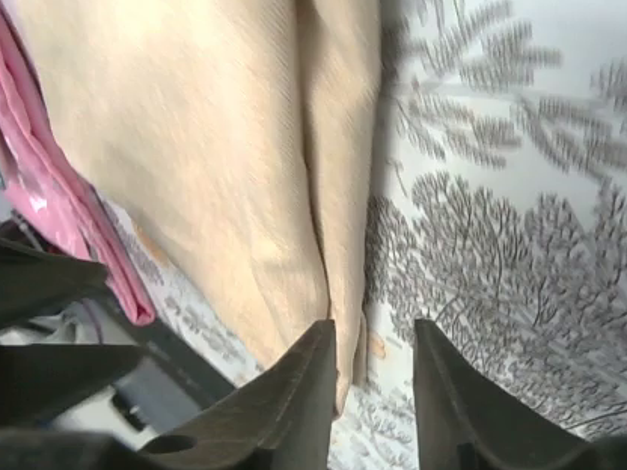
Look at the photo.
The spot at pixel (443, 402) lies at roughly 90mm from the camera.
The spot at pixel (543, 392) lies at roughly 165mm from the camera.
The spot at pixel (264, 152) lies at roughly 160mm from the camera.
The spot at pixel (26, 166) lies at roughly 547mm from the camera.
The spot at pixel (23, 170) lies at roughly 565mm from the camera.
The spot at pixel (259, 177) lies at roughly 167mm from the camera.
